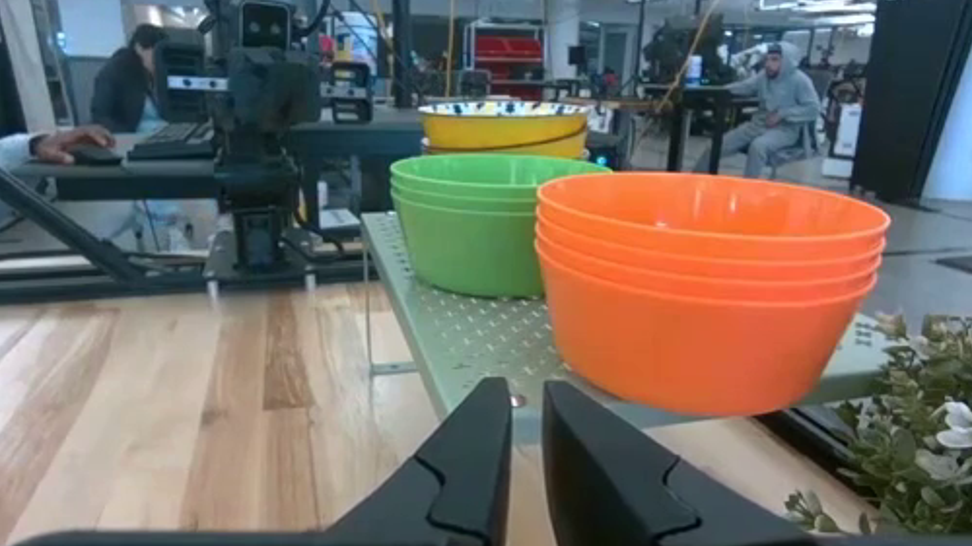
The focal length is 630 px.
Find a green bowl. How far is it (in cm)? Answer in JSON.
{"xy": [469, 245], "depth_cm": 30.3}
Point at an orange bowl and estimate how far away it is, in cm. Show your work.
Pixel: (689, 356)
Edge pixels: (552, 322), (831, 353)
Size in the image = √((831 - 552)² + (353 - 322)²) = 281 px
Real size ≈ 9.3 cm
Distance from the camera = focal length × real size / size in the image = 630 × 9.3 / 281 = 20.9 cm
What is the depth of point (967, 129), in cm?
445.3
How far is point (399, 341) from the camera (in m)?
0.599
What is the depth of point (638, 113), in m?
4.612
